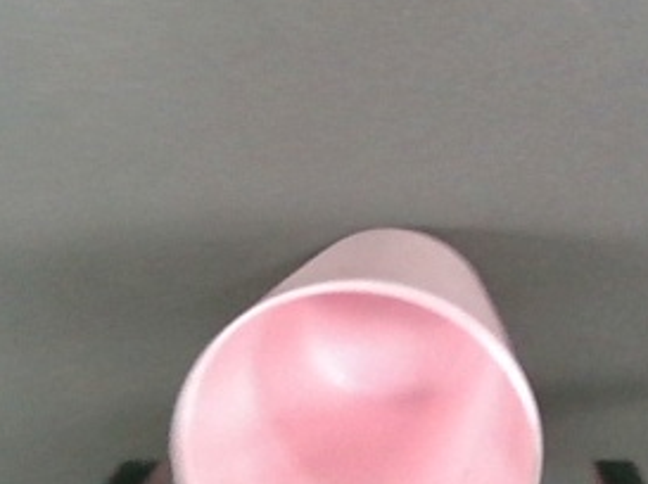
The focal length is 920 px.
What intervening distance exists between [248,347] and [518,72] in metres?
0.105

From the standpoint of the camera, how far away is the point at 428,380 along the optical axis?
0.889 ft

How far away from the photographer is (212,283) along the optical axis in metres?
0.279

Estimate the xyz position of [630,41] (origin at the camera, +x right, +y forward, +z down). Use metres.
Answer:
(0.084, 0.243, -0.055)

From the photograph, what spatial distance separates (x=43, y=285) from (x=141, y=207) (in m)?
0.040

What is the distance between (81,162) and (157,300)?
0.152 feet

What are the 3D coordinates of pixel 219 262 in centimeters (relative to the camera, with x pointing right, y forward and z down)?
(-3.0, 27.7, 0.6)

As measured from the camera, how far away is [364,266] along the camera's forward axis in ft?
0.690

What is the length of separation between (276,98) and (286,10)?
25 millimetres

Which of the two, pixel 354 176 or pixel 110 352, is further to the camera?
pixel 110 352

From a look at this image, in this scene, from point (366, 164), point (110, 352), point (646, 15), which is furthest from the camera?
point (110, 352)

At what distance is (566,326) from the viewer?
0.873 feet

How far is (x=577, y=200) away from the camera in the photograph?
256 millimetres

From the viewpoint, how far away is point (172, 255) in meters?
0.278

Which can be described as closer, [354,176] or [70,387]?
[354,176]

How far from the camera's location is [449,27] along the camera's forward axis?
0.819ft

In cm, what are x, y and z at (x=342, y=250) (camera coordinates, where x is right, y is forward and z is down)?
(0.5, 24.5, 0.2)

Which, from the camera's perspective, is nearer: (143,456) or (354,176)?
(354,176)

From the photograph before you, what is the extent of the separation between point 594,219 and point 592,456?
0.242ft

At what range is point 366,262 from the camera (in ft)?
0.717

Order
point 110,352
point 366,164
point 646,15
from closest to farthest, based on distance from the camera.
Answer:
point 646,15 < point 366,164 < point 110,352

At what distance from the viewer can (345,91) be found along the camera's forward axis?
0.258 meters

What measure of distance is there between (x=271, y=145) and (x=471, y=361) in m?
0.085
